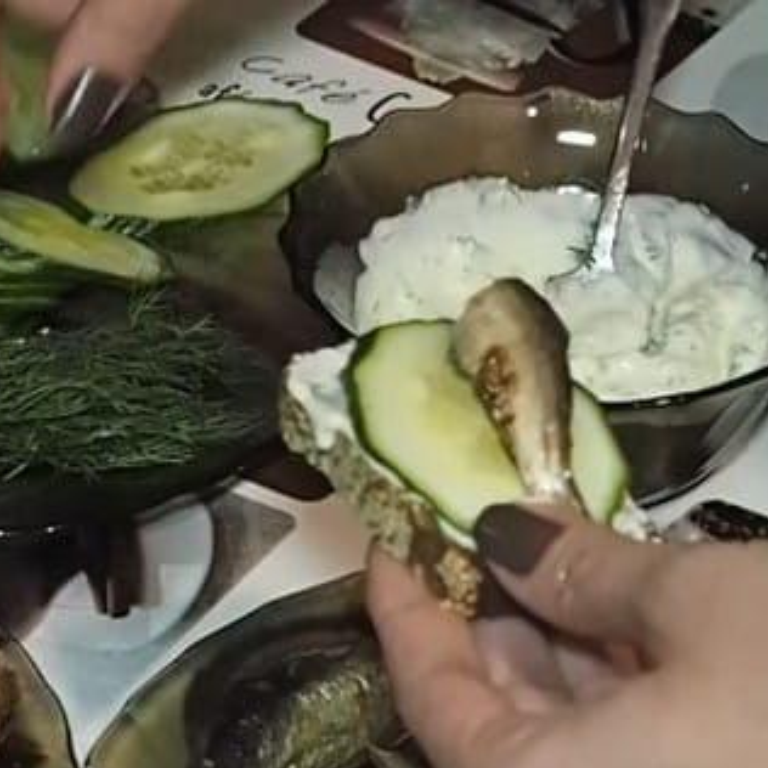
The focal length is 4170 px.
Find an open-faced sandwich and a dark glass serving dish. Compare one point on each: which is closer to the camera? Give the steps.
Open-faced sandwich: pixel (458, 431), depth ~ 83.5 cm
Dark glass serving dish: pixel (582, 161), depth ~ 101.4 cm
Compare the depths: 83.5 < 101.4
Closer: open-faced sandwich
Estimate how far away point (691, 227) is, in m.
0.989
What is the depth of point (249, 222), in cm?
102.0
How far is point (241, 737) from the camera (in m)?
0.869
